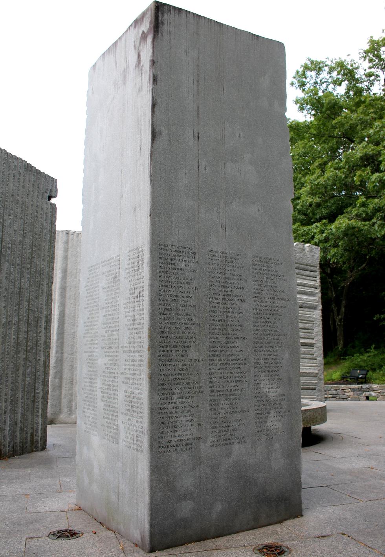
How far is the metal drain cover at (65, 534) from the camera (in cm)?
404.3
